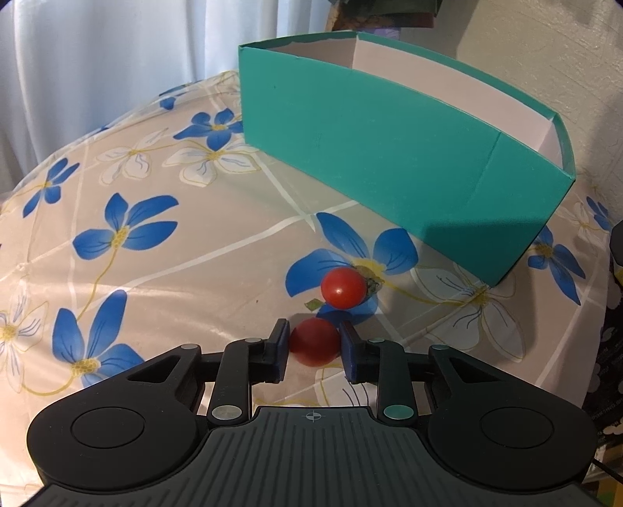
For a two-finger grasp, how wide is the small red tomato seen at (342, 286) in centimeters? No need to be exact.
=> Approx. 3 cm.
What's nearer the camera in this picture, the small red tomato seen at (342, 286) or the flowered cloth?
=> The small red tomato.
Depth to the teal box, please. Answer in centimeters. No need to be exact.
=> Approx. 17 cm.
